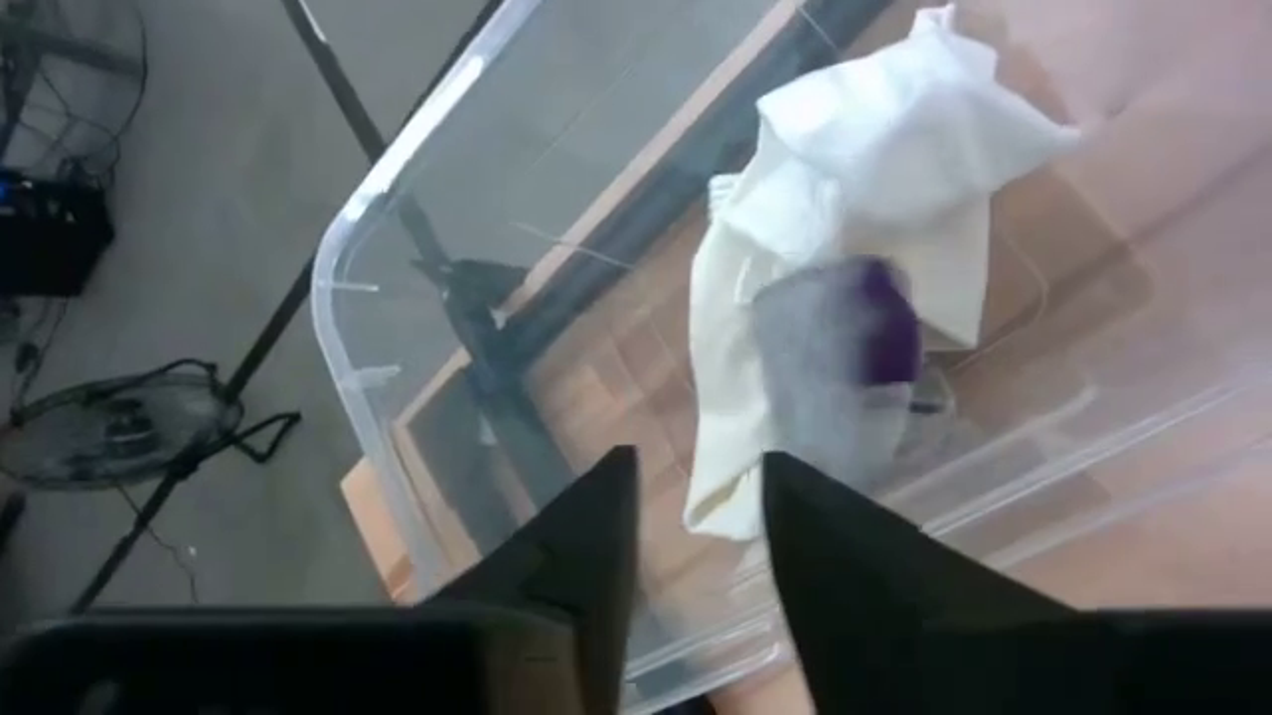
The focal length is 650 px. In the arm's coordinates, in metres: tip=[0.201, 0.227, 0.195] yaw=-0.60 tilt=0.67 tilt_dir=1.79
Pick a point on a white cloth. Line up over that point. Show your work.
White cloth: pixel (855, 219)
Going straight down, the gripper lands at: (850, 448)
Offset right in the image ≈ 0.002 m
Offset up in the image ≈ 0.078 m
Image right, in the arm's axes = (cos(yaw), sin(yaw)) = (cos(-0.60), sin(-0.60)) = (0.825, -0.565)
Image up, in the arm's axes = (-sin(yaw), cos(yaw)) = (0.565, 0.825)
Move = offset right * image right + offset up * image up = 0.002 * (0.825, -0.565) + 0.078 * (0.565, 0.825) = (0.046, 0.063) m
Goal = tip + move = (0.201, 0.227) + (0.046, 0.063) = (0.247, 0.290) m
Length of the move = sqrt(0.046^2 + 0.063^2) = 0.078 m
Lined up to begin with (within 0.02 m)? 0.078 >= 0.02, so no
